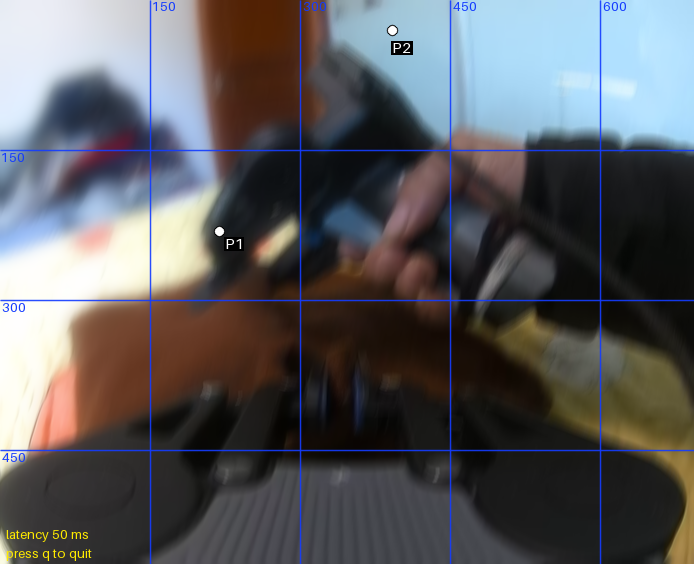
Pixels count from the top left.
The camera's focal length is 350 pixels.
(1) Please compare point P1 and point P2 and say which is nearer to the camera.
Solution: Point P1
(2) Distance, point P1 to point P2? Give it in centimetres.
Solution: 121.2 cm
